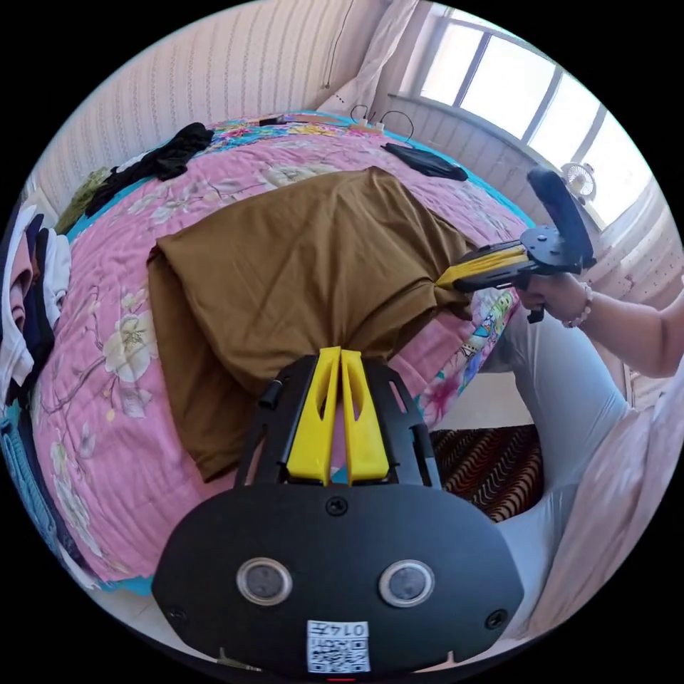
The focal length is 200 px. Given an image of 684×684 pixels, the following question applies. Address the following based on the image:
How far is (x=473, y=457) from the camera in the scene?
41.6cm

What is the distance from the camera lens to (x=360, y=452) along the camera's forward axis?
0.067 meters

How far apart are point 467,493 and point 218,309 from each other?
55.3cm

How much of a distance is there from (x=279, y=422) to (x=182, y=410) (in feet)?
0.447

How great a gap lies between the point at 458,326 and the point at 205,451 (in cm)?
31.7

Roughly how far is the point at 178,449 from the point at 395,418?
187 mm

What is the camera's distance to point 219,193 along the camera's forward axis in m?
0.278

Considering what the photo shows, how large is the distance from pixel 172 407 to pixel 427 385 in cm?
26.3

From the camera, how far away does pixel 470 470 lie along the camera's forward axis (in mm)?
383

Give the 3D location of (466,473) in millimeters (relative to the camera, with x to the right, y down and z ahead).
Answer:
(303, 306, 385)

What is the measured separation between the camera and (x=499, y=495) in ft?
0.850

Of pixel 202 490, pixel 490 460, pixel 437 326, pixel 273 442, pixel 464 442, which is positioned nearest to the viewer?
pixel 273 442

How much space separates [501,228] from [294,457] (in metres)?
0.718

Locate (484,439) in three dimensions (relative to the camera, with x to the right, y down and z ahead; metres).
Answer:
(0.386, 0.245, 0.436)

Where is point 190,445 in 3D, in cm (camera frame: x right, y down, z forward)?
(-13.3, 8.3, 13.2)

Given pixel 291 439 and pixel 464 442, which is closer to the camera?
pixel 291 439

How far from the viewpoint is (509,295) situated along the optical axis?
0.333 meters

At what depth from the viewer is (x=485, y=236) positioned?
0.356m

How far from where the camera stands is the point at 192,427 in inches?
5.40

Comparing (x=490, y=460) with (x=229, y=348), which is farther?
(x=490, y=460)

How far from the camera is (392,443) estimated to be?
69mm

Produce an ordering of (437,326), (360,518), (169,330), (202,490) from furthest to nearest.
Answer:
(437,326) > (169,330) > (202,490) > (360,518)
